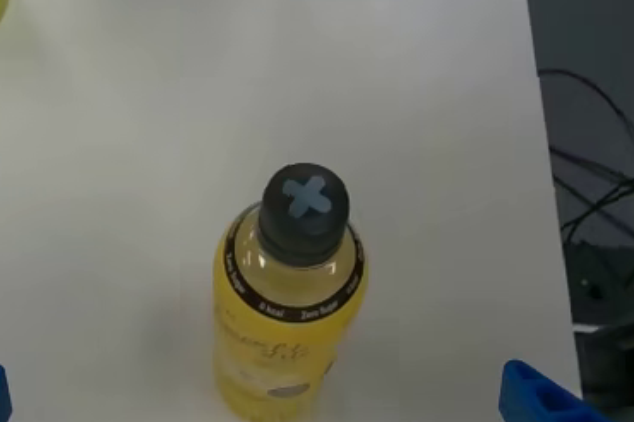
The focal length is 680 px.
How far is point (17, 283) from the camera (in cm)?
42.3
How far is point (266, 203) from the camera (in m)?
0.226
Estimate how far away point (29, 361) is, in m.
0.398
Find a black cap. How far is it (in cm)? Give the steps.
Position in the image: (300, 215)
Endpoints: (291, 265), (316, 165)
Apparent size = sqrt((316 - 291)^2 + (265 - 165)^2) = 103 px
Actual size ≈ 3.6 cm
Distance from the camera = focal length * actual size / apparent size = 680 * 3.6 / 103 = 23.8 cm
